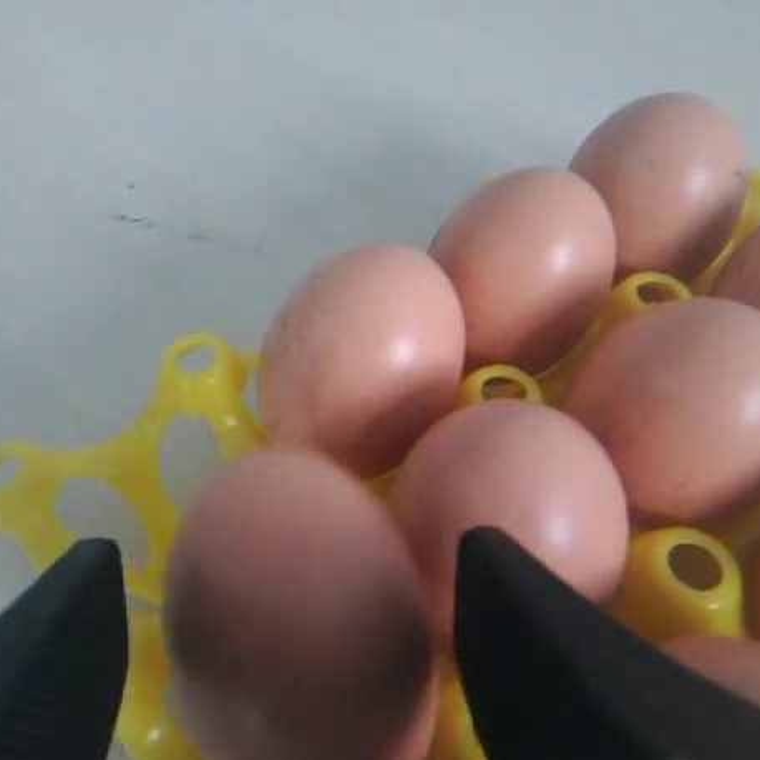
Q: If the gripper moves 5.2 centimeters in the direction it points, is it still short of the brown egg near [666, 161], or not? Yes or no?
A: yes
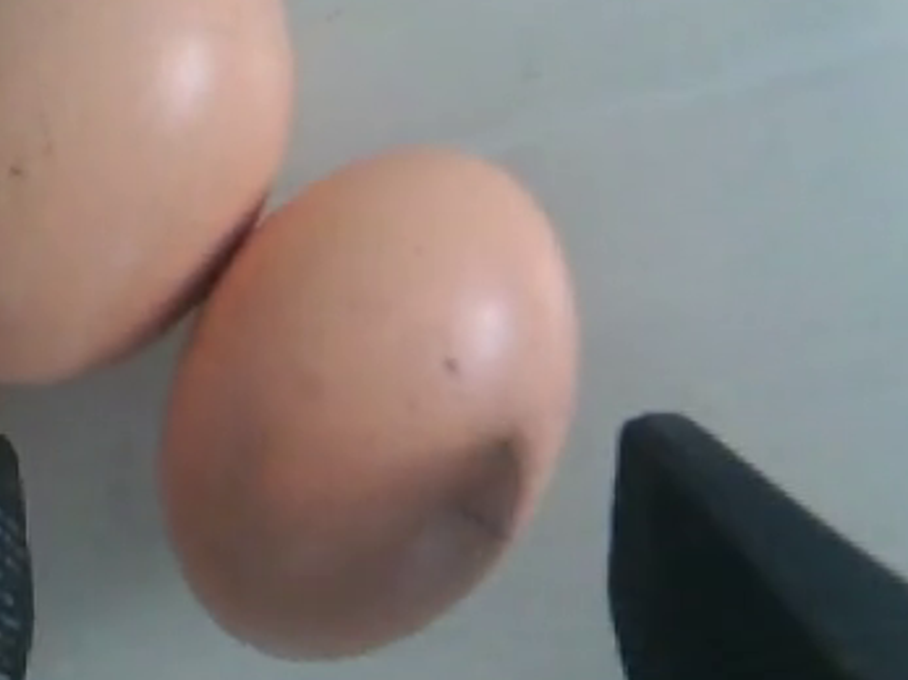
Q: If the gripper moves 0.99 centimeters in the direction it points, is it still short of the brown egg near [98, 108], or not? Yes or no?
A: yes
